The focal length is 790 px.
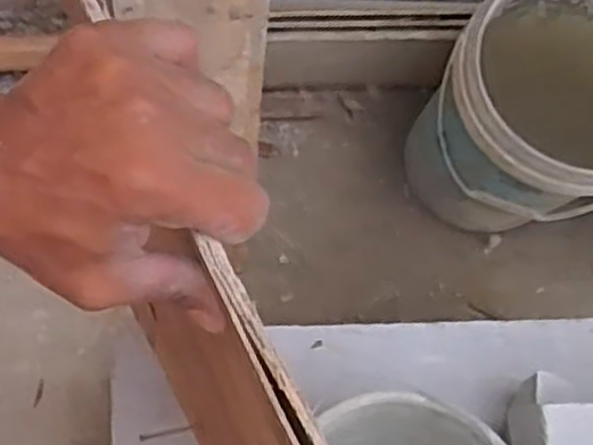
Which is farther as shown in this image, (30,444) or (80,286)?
(30,444)

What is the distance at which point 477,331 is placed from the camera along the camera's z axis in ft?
3.080

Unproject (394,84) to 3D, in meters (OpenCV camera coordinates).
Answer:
(0.162, -0.240, 1.478)

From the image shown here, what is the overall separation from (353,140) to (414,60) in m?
0.163

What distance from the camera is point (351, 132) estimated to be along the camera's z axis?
1.448 meters

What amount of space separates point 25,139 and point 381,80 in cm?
121.6

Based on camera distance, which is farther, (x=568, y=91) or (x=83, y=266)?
(x=568, y=91)

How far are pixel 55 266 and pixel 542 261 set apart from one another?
1250mm

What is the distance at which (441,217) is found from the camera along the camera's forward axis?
143.5cm

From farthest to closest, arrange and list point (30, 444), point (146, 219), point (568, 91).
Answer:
point (568, 91) > point (30, 444) > point (146, 219)

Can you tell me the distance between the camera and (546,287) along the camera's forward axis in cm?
143.8

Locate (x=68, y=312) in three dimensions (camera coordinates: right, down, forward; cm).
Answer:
(-38.1, 15.0, 127.4)

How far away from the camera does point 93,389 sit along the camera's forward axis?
124.3 centimetres

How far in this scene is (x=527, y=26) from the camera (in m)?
1.323

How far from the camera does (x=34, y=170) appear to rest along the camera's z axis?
287mm

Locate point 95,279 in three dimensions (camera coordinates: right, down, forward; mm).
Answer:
(-81, 23, 307)

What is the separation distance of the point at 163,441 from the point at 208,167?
60.4 cm

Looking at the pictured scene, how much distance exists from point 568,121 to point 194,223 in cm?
115.7

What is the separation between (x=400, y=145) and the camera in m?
1.451

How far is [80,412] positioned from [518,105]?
0.861 meters

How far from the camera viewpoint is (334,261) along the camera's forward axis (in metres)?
1.426

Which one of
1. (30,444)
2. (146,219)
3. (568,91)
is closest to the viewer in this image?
(146,219)

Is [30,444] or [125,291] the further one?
[30,444]
